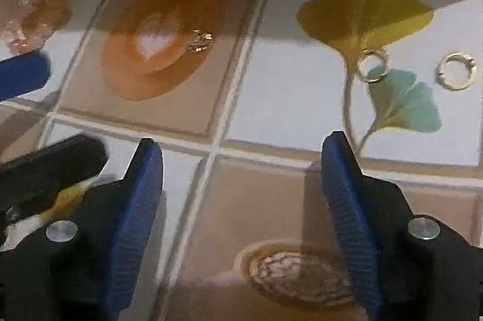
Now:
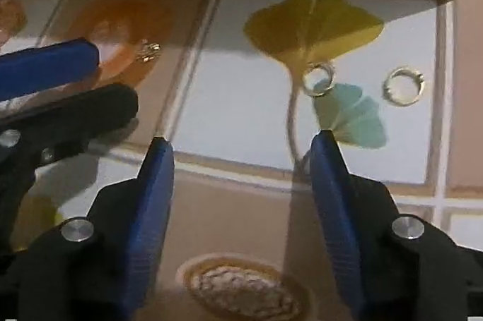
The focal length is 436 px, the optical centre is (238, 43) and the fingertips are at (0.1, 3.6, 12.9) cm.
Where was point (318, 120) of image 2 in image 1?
[373, 105]
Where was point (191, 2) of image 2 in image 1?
out of view
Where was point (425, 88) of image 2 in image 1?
[476, 73]
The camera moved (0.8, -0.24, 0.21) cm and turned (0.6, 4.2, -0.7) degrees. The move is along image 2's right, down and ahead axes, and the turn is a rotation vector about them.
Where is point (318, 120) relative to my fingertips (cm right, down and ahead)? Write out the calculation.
In image 1: (373, 105)
Lens distortion: too large to triangulate
Depth ≈ 13.8 cm
Right of the camera = (x - centre x) × depth / focal length = (318 - 238) × 13.8 / 436 = 2.5 cm
Down from the camera = (y - centre y) × depth / focal length = (120 - 43) × 13.8 / 436 = 2.4 cm
Offset = (right, down, depth) - fingertips = (2.5, 2.4, 13.8) - (0.1, 3.6, 12.9) = (2.4, -1.2, 0.9) cm
If I closed now, would that point be between the fingertips? maybe
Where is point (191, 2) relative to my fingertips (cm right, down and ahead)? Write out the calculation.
In image 1: out of view, so can't triangulate
Depth ≈ 18.7 cm
Right of the camera = (x - centre x) × depth / focal length = (191 - 238) × 18.7 / 436 = -2.0 cm
Down from the camera = (y - centre y) × depth / focal length = (2 - 43) × 18.7 / 436 = -1.8 cm
Offset = (right, down, depth) - fingertips = (-2.0, -1.8, 18.7) - (0.1, 3.6, 12.9) = (-2.1, -5.4, 5.8) cm
If I closed now, would that point be between the fingertips? no
